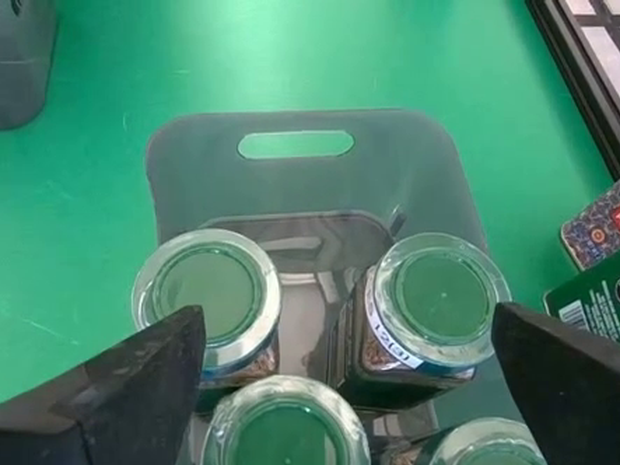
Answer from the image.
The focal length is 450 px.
How far apart are the fingertips and the green lid at (210, 271)?
4.9 cm.
